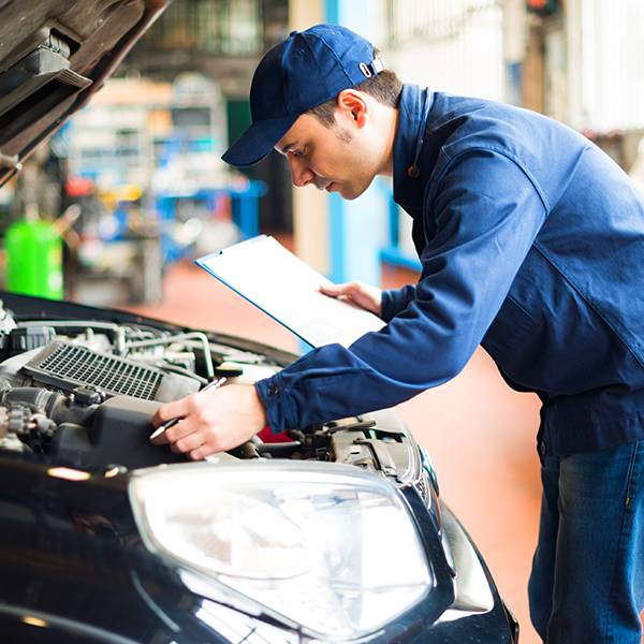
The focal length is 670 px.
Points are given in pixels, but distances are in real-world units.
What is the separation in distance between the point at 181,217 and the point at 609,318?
31.5 ft

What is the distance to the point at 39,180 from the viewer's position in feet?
20.7

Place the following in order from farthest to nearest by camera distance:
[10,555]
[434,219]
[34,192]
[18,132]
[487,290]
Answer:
[34,192] → [18,132] → [434,219] → [487,290] → [10,555]

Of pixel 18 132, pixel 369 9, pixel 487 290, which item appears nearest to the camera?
pixel 487 290

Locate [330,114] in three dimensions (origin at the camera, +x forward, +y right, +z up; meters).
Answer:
(1.13, 0.01, 0.35)

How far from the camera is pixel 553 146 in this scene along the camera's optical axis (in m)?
1.08

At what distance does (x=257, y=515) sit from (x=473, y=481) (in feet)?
6.55

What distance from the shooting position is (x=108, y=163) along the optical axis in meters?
11.6

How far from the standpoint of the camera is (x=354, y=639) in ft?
2.73

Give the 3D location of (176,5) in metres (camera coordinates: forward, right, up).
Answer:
(12.82, -2.80, 6.08)

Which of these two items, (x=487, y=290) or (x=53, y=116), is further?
(x=53, y=116)

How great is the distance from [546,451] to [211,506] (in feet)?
2.26

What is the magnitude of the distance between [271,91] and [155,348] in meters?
0.88

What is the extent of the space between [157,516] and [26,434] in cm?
33

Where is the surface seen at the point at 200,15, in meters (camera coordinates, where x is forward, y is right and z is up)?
(13.14, -2.40, 6.04)

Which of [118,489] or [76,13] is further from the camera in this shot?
[76,13]

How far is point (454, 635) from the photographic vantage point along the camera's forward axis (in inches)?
36.0

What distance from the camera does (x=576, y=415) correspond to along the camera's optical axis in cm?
117

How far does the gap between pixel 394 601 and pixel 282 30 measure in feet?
45.3

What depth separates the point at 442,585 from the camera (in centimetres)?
98

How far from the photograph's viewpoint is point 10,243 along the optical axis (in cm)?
531

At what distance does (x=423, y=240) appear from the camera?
1358 millimetres
